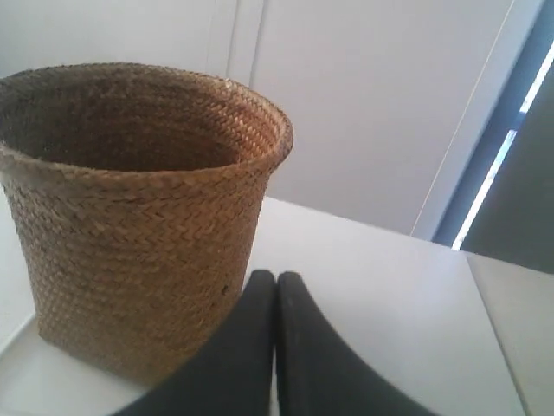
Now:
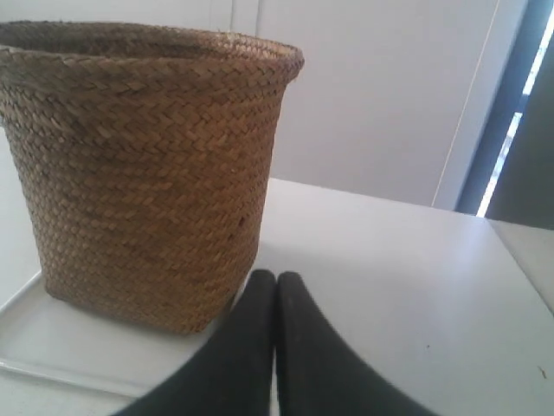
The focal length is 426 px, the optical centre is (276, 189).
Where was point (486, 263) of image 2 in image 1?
[456, 308]
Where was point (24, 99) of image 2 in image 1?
[27, 190]
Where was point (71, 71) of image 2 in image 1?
[71, 184]
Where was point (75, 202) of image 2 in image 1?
[71, 276]
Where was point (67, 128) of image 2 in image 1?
[66, 220]
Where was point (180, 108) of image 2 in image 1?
[171, 209]
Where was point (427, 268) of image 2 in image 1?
[400, 311]
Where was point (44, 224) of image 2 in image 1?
[41, 286]
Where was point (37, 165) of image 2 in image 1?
[37, 240]
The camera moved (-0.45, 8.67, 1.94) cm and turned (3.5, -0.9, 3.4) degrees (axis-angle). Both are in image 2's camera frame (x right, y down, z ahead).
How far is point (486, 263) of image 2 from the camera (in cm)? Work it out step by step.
Same point in image 1: (456, 308)
Lens distortion: small
Corrected for the turn = (456, 308) rotated by (-3.5, 0.9, -3.4) degrees = (475, 326)
Disparity in y = 326 − 263 = 63 px
Pixels from centre = 326 − 189 = 137 px
Depth = (focal length × move down − pixels from centre × move ahead) ÷ disparity = (426 × 8.67 − 137 × 1.94) ÷ 63 = (3693.42 − 265.78) ÷ 63 = 3427.64 ÷ 63 = 54.4 cm
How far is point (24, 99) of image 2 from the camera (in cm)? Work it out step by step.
Same point in image 1: (27, 190)
Lens distortion: small
Corrected for the turn = (27, 190) rotated by (-3.5, 0.9, -3.4) degrees = (36, 230)
Disparity in y = 230 − 99 = 131 px
Pixels from centre = 230 − 189 = 41 px
Depth = (focal length × move down − pixels from centre × move ahead) ÷ disparity = (426 × 8.67 − 41 × 1.94) ÷ 131 = (3693.42 − 79.54) ÷ 131 = 3613.88 ÷ 131 = 27.6 cm
